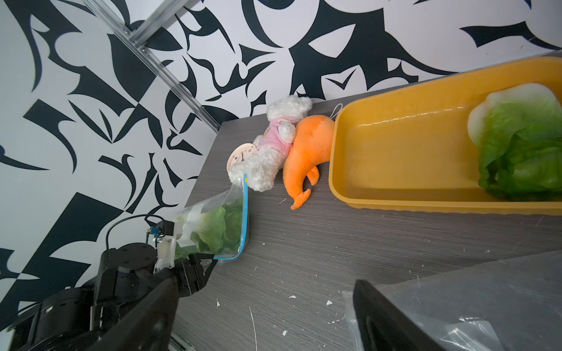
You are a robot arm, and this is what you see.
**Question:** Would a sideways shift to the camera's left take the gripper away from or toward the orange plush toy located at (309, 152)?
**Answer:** away from

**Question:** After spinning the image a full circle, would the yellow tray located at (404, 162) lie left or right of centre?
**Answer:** right

